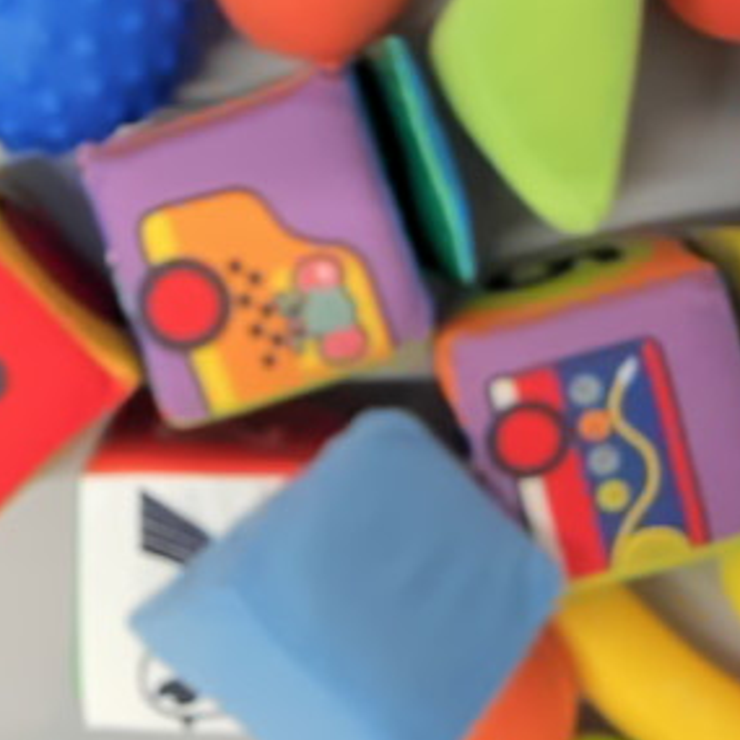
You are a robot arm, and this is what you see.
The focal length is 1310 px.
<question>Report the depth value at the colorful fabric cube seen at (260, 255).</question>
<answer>About 34.5 cm</answer>
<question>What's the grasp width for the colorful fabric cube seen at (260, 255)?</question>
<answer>About 7.6 cm</answer>
